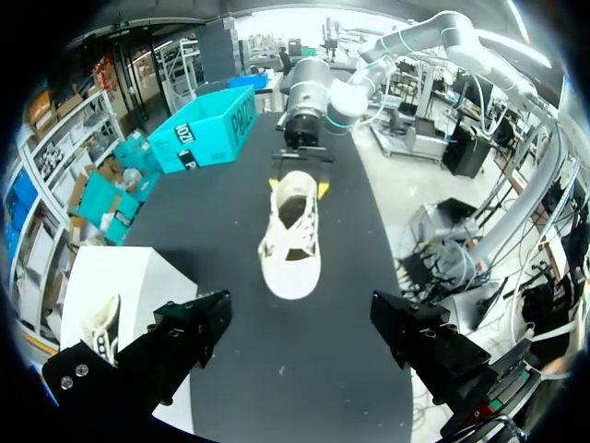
Question: the depth at the point at x=229, y=209? Round it.
Answer: 17 inches

Question: the depth at the point at x=207, y=123? Round it.
Answer: 17 inches

Question: the depth at the point at x=235, y=301? Round it.
Answer: 12 inches

